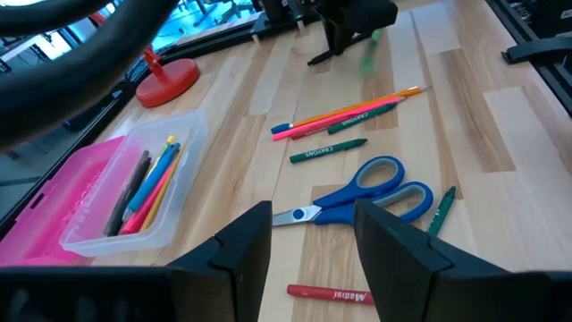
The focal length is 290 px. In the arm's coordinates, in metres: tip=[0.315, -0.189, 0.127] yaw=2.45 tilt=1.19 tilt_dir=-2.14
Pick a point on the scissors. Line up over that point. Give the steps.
Scissors: at (331, 210)
Where the gripper would land: below the image
Gap right in the image ≈ -0.007 m
Gap up in the image ≈ 0.098 m
Image right, in the arm's axes = (cos(yaw), sin(yaw)) = (cos(2.45), sin(2.45)) = (-0.770, 0.638)
Image up, in the arm's axes = (-sin(yaw), cos(yaw)) = (-0.638, -0.770)
Move = gap right × image right + gap up × image up = -0.007 × (-0.770, 0.638) + 0.098 × (-0.638, -0.770) = (-0.057, -0.080) m
Target = tip + move = (0.315, -0.189) + (-0.057, -0.080) = (0.258, -0.269) m
Distance to move = √((-0.057)² + (-0.080)²) = 0.098 m
Already lined up (within 0.02 m)? 0.098 ≥ 0.02, so no
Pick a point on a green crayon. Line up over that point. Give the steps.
Green crayon: at (354, 143)
Where the gripper would land: below the image
Gap right in the image ≈ 0.028 m
Gap up in the image ≈ 0.180 m
Image right, in the arm's axes = (cos(yaw), sin(yaw)) = (cos(2.45), sin(2.45)) = (-0.770, 0.638)
Image up, in the arm's axes = (-sin(yaw), cos(yaw)) = (-0.638, -0.770)
Move = gap right × image right + gap up × image up = 0.028 × (-0.770, 0.638) + 0.180 × (-0.638, -0.770) = (-0.136, -0.121) m
Target = tip + move = (0.315, -0.189) + (-0.136, -0.121) = (0.179, -0.310) m
Distance to move = √((-0.136)² + (-0.121)²) = 0.182 m
Already lined up (within 0.02 m)? 0.182 ≥ 0.02, so no
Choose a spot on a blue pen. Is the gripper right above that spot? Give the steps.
Blue pen: at (146, 188)
Where the gripper would land: below the image
Gap right in the image ≈ -0.236 m
Gap up in the image ≈ 0.181 m
Image right, in the arm's axes = (cos(yaw), sin(yaw)) = (cos(2.45), sin(2.45)) = (-0.770, 0.638)
Image up, in the arm's axes = (-sin(yaw), cos(yaw)) = (-0.638, -0.770)
Move = gap right × image right + gap up × image up = -0.236 × (-0.770, 0.638) + 0.181 × (-0.638, -0.770) = (0.066, -0.290) m
Target = tip + move = (0.315, -0.189) + (0.066, -0.290) = (0.381, -0.479) m
Distance to move = √(0.066² + (-0.290)²) = 0.297 m
Lined up (within 0.02 m)? 0.297 ≥ 0.02, so no
